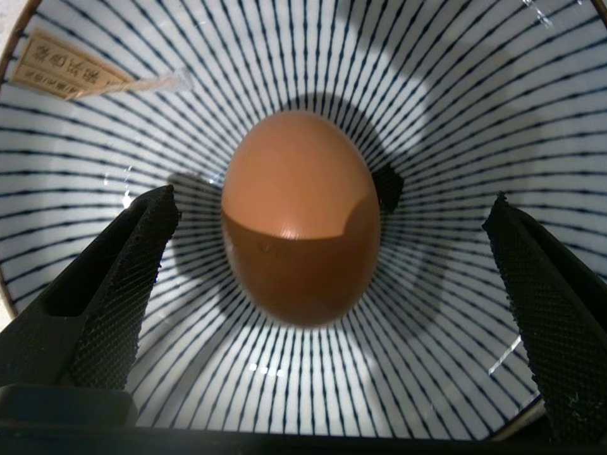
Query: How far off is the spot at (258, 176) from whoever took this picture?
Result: 9.6 centimeters.
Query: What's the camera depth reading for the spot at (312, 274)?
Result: 9.7 centimeters.
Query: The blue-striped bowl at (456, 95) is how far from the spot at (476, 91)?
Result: 0.5 centimeters.
